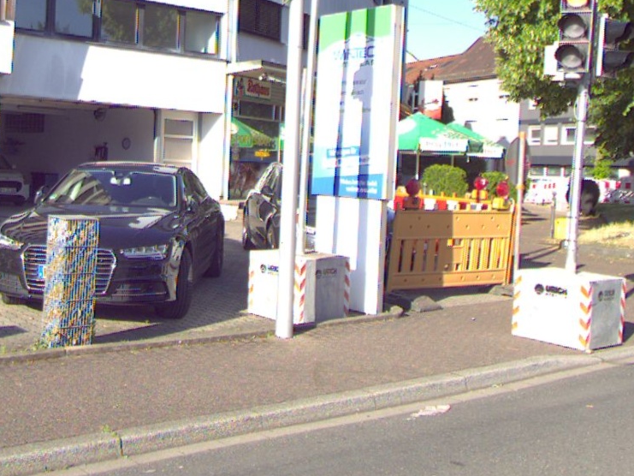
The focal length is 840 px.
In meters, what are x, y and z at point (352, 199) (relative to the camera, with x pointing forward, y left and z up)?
(9.05, -0.34, 0.39)

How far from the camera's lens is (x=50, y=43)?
1790 centimetres

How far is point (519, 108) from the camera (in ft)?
238

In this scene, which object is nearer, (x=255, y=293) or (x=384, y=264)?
(x=255, y=293)

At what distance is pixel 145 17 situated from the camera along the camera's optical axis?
22.5 m

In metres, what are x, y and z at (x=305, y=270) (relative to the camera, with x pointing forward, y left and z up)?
(8.22, 0.13, -0.29)

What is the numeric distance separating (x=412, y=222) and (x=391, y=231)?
1.23 ft

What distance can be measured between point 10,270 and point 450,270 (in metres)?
5.64

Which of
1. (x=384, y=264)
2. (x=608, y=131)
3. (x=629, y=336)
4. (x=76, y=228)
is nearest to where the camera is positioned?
(x=76, y=228)

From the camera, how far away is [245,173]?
75.1 ft

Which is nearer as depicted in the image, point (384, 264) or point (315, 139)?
point (315, 139)

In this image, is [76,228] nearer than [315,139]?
Yes

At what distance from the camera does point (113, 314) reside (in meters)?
7.70

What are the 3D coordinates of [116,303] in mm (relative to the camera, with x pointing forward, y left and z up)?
(8112, 1959, -627)

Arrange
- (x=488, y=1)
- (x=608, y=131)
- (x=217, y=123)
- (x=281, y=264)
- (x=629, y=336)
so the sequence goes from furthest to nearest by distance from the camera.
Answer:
(x=608, y=131)
(x=217, y=123)
(x=488, y=1)
(x=629, y=336)
(x=281, y=264)

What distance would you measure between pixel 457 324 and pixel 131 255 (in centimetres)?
325

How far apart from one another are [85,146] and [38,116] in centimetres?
245

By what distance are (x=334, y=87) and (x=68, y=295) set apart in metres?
3.98

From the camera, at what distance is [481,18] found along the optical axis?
18.5 metres

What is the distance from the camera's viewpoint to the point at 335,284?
28.3ft

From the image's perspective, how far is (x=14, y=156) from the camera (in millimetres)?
25676

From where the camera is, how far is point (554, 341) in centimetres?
846

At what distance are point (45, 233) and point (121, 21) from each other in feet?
59.1
